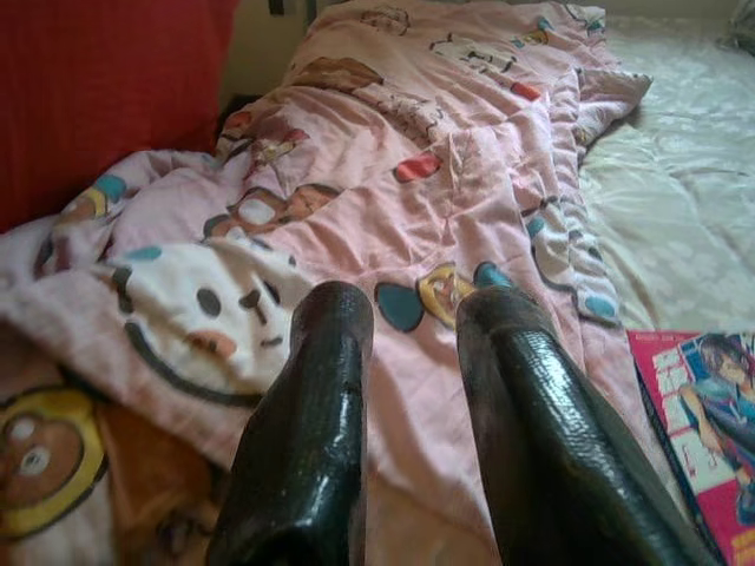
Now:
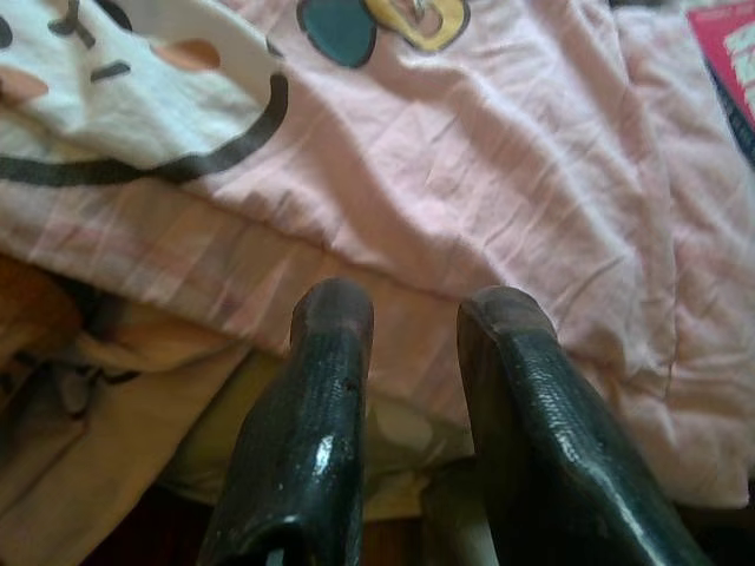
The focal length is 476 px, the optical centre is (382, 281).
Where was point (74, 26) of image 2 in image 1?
[253, 305]
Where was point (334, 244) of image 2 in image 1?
[379, 468]
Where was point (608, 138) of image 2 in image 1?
hidden
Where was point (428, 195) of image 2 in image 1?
[443, 441]
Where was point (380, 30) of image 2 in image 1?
[426, 313]
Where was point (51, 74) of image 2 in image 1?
[238, 337]
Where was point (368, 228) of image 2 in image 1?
[402, 460]
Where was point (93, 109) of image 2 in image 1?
[259, 364]
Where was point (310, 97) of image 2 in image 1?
[379, 364]
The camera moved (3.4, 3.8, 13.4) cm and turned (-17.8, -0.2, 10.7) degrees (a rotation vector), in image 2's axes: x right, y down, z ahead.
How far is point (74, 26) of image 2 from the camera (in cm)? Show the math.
Match in image 1: (253, 305)
Lens distortion: small
With the camera's turn undone = (253, 305) rotated by (17.8, 0.2, -10.7) degrees = (244, 180)
Disparity in x = 244 − 74 = 170 px
Pixels from centre = 244 − 382 = -138 px
Depth = (focal length × move right − pixels from centre × move ahead) ÷ disparity = (476 × 3.4 − (-138) × 13.4) ÷ 170 = (1618.4 − (-1849.2)) ÷ 170 = 3467.6 ÷ 170 = 20.4 cm
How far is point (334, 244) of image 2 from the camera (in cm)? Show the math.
Match in image 1: (379, 468)
Lens distortion: small
With the camera's turn undone = (379, 468) rotated by (17.8, 0.2, -10.7) degrees = (400, 310)
Disparity in x = 400 − 334 = 66 px
Pixels from centre = 400 − 382 = 18 px
Depth = (focal length × move right − pixels from centre × move ahead) ÷ disparity = (476 × 3.4 − 18 × 13.4) ÷ 66 = (1618.4 − 241.2) ÷ 66 = 1377.2 ÷ 66 = 20.9 cm
